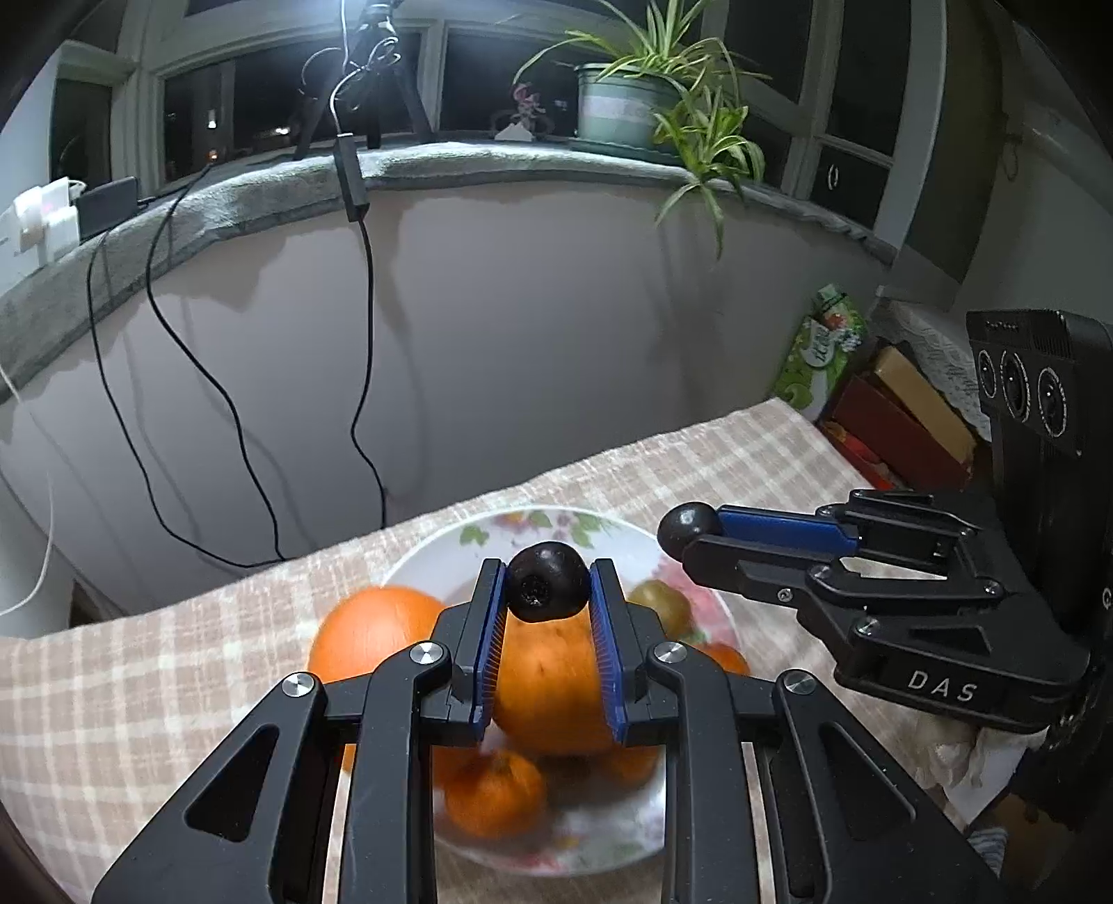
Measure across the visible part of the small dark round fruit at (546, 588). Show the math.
Physical size ≈ 2.1 cm
Edges: (540, 543), (551, 619)
Apparent size = √((551 - 540)² + (619 - 543)²) = 77 px
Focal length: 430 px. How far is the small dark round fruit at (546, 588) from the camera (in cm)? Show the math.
Depth = focal length × physical size / apparent size = 430 × 2.1 / 77 = 11.7 cm
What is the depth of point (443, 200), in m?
0.286
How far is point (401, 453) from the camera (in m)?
0.441
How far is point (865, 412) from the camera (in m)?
0.631
